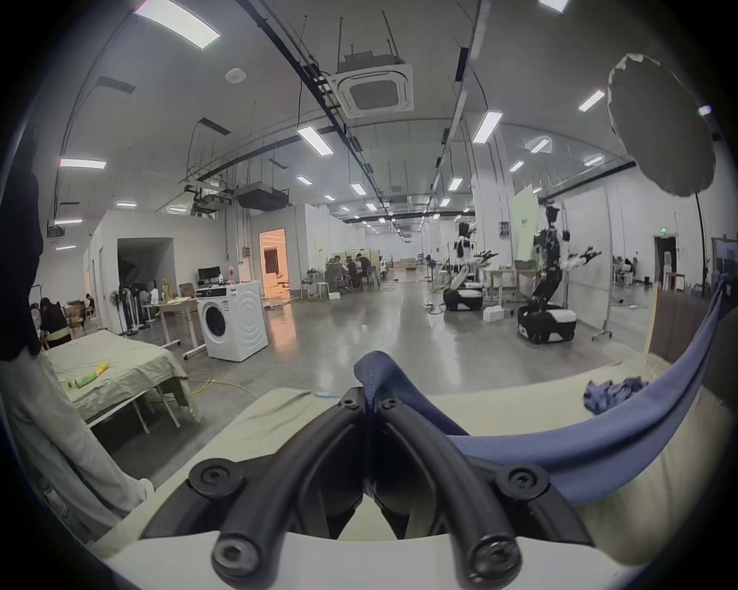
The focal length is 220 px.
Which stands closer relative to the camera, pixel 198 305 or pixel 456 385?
pixel 456 385

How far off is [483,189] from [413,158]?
114.94 inches

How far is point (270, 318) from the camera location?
4180mm

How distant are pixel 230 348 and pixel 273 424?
6.222ft

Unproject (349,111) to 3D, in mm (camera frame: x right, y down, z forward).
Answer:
(-296, -2764, 2492)

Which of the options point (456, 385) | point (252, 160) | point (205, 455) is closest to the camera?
point (205, 455)

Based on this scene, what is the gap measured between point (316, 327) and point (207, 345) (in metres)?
1.715

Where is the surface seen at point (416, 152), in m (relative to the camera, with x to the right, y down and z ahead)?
(1.612, -4.923, 6.356)

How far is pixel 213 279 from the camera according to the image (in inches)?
231.48

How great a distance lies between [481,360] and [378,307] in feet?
9.564

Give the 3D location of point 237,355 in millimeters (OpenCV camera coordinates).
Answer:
(-1422, 641, 2041)

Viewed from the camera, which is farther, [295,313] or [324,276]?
[324,276]

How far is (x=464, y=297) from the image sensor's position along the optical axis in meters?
3.568

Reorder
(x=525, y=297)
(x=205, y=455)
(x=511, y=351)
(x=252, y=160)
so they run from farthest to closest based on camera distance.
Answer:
(x=252, y=160) > (x=525, y=297) > (x=511, y=351) > (x=205, y=455)

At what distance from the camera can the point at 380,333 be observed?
9.699ft

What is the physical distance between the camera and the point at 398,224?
7449 millimetres

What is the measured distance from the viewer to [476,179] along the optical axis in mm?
5142

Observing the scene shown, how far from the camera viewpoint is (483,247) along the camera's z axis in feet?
17.681

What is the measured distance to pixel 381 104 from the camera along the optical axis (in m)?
2.362

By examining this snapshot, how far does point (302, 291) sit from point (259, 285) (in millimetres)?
4303

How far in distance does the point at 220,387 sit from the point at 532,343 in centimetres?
318.1

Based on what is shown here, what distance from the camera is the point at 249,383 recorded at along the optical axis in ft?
5.444

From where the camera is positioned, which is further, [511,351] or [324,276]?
[324,276]
